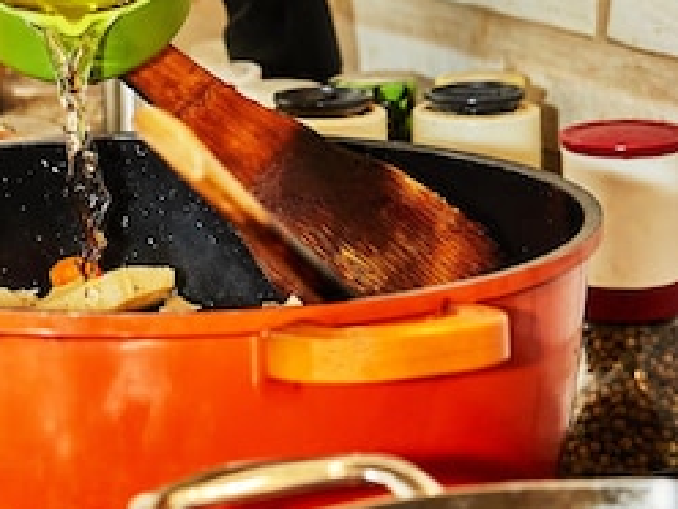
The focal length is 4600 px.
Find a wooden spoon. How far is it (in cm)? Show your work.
Position in the image: (310, 195)
Opposite edges: (129, 83), (463, 280)
Size in the image = sqrt((463 - 129)**2 + (280 - 83)**2) = 388 px
Actual size ~ 12.9 cm
Depth = focal length * actual size / size in the image = 4600 * 12.9 / 388 = 152.9 cm
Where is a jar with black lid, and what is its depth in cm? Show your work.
Position in the image: (482, 119)
Opposite edges: (414, 108), (542, 129)
Size in the image = sqrt((542 - 414)**2 + (129 - 108)**2) = 130 px
Actual size ~ 4.9 cm
Depth = focal length * actual size / size in the image = 4600 * 4.9 / 130 = 173.4 cm
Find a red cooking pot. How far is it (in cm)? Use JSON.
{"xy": [94, 400], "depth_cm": 140.3}
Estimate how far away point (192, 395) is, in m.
1.397
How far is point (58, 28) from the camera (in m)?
1.565
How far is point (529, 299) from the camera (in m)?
1.424
